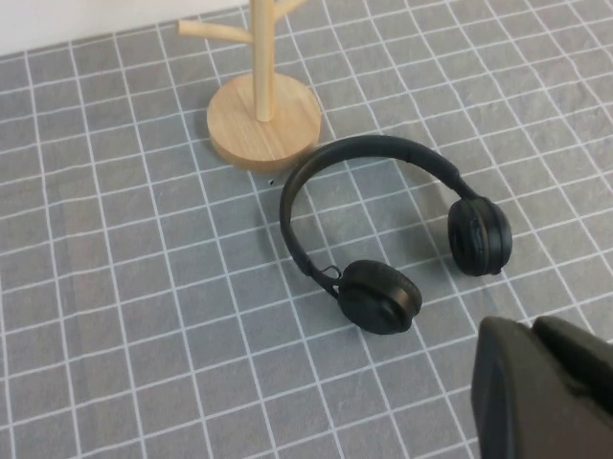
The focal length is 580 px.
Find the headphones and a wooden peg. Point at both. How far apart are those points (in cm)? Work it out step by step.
Headphones: pixel (375, 295), depth ≈ 44.9 cm
Wooden peg: pixel (262, 115), depth ≈ 57.4 cm
Difference in the image plane ≈ 19.2 cm
Depth difference = 57.4 - 44.9 = 12.5 cm
Distance = sqrt(difference in the image plane^2 + depth difference^2) = sqrt(19.2^2 + 12.5^2) = 22.9 cm
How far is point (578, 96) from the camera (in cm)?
63.0
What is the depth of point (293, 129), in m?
0.578
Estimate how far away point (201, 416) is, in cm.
46.2
